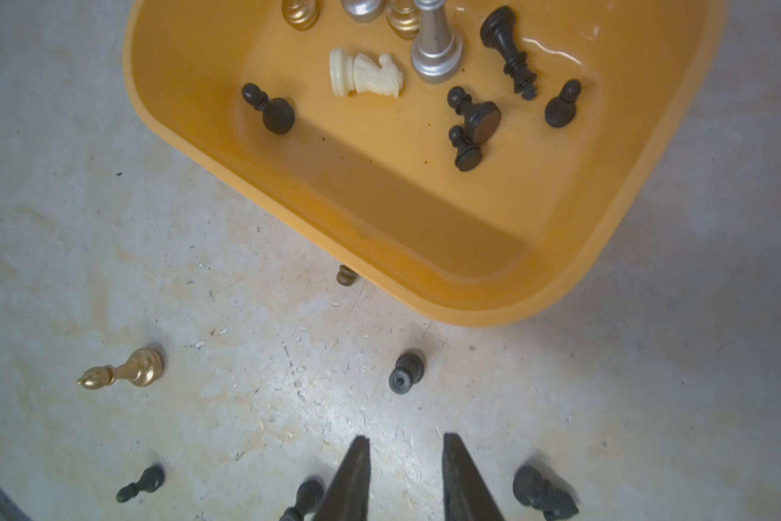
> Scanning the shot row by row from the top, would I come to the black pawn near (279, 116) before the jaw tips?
yes
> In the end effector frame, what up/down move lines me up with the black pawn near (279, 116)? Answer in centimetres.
8.1 cm up
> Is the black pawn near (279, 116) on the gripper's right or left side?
left
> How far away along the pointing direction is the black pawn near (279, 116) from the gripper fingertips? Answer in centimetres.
14.7 cm
